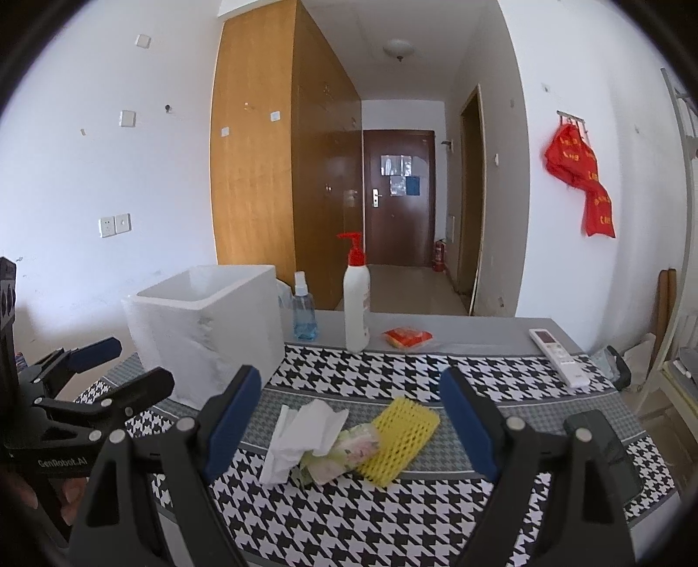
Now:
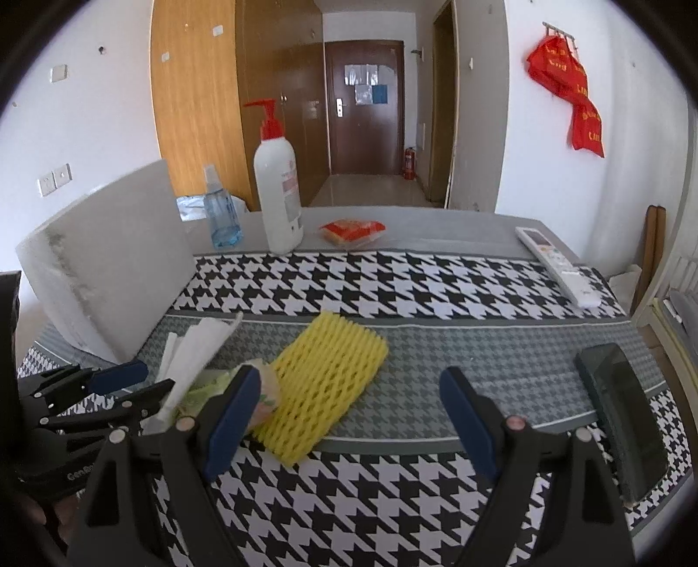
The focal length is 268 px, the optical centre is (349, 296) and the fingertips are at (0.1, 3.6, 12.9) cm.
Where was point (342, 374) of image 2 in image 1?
[414, 434]
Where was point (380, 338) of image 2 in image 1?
[435, 414]
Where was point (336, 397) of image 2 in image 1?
[411, 447]
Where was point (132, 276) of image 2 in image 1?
[249, 357]
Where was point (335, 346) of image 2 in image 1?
[408, 418]
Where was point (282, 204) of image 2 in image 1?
[361, 316]
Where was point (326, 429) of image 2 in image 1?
[404, 466]
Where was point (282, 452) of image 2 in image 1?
[380, 478]
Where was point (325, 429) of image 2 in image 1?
[404, 466]
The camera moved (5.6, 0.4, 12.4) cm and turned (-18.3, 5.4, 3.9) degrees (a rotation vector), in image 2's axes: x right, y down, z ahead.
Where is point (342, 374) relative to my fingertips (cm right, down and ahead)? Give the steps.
Match in image 1: (414, 434)
Lens distortion: too large to triangulate
Depth ≈ 17.6 cm
Right of the camera ≈ -0.5 cm
Down from the camera ≈ 5.3 cm
Offset = (right, down, depth) - fingertips = (-0.5, 5.3, 17.6) - (0.1, 3.6, 12.9) = (-0.6, 1.7, 4.7) cm
Between the fingers? no
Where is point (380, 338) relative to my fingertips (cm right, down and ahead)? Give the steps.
Match in image 1: (435, 414)
Lens distortion: too large to triangulate
Depth ≈ 19.7 cm
Right of the camera = (x - centre x) × depth / focal length = (380 - 349) × 19.7 / 268 = 2.3 cm
Down from the camera = (y - centre y) × depth / focal length = (338 - 296) × 19.7 / 268 = 3.1 cm
Offset = (right, down, depth) - fingertips = (2.3, 3.1, 19.7) - (0.1, 3.6, 12.9) = (2.2, -0.5, 6.8) cm
Between the fingers? no
